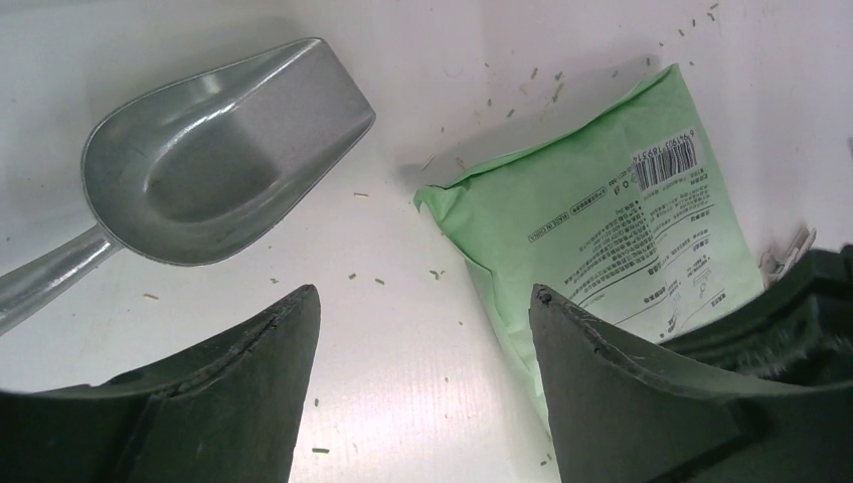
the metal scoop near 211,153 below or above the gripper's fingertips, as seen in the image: above
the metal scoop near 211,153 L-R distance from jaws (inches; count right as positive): -4.4
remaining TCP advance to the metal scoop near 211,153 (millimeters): 99
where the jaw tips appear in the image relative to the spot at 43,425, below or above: above
